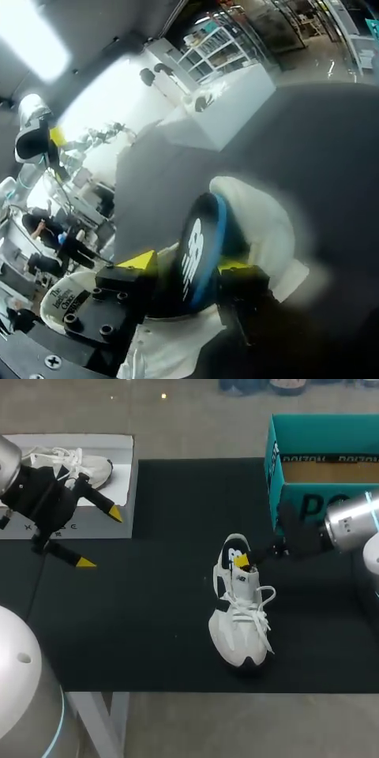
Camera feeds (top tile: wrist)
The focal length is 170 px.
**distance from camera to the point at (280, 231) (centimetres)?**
9.9 cm

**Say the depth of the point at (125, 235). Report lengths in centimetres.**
43.5 cm

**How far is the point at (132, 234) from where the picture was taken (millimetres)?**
407 mm

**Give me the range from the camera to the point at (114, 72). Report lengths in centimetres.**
338.1 cm

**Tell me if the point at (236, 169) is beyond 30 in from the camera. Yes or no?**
No

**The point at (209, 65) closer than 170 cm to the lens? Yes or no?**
No

